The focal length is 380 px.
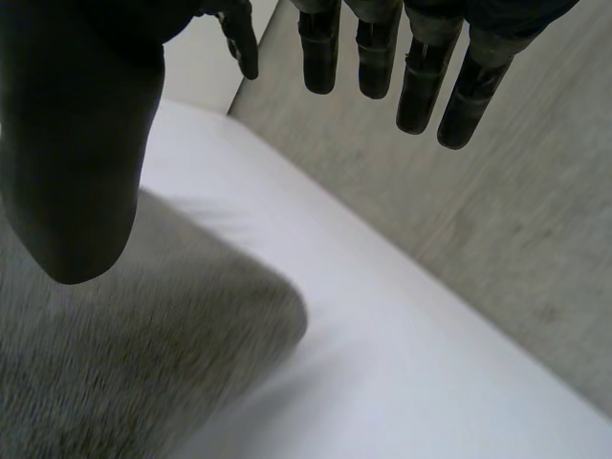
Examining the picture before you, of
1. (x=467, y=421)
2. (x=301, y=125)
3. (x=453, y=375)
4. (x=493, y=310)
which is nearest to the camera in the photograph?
(x=467, y=421)

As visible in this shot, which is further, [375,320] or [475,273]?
[475,273]

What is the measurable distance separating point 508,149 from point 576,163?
0.094 metres

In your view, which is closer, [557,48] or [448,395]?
[448,395]

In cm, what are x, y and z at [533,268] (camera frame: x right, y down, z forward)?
(36.0, 6.5, 58.4)

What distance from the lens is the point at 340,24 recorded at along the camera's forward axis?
2.477ft

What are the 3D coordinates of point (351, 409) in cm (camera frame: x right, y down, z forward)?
(3.8, 14.1, 28.9)

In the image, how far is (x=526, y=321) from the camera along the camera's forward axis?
591 millimetres

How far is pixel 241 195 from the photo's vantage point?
534 millimetres

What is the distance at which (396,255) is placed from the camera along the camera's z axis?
0.666 meters

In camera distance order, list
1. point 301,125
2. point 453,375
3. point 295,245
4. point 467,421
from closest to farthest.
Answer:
point 467,421 → point 453,375 → point 295,245 → point 301,125

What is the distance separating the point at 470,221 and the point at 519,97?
208 mm

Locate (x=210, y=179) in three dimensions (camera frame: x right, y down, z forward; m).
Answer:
(-0.128, -0.066, 0.528)

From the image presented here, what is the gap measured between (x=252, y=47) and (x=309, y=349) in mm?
240

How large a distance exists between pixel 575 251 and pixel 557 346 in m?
0.149

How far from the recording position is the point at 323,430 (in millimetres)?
259

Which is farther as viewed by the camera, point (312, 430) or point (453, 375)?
point (453, 375)

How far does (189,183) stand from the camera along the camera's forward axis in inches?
18.97

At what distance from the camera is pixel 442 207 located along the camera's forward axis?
65.9 centimetres

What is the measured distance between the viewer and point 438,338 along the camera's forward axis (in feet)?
1.535

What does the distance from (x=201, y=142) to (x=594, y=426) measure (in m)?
0.705

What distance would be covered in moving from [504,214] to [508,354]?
21.5 centimetres

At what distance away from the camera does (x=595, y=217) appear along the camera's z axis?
0.537 meters
